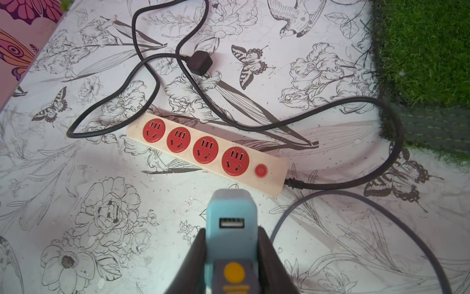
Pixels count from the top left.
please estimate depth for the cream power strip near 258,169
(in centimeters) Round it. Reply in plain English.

The cream power strip near 258,169 appears at a camera distance of 21cm.

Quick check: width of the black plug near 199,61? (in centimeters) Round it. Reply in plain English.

The black plug near 199,61 measures 4cm across.

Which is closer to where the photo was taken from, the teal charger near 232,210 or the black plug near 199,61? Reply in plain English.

Between the teal charger near 232,210 and the black plug near 199,61, the one closer to the camera is the teal charger.

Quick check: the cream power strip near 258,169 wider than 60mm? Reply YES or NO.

NO

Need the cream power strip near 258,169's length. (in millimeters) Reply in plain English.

Taking its longest dimension, the cream power strip near 258,169 measures about 238mm.

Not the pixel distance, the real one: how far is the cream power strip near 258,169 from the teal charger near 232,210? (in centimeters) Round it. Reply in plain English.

The cream power strip near 258,169 and the teal charger near 232,210 sit about 14cm from each other.

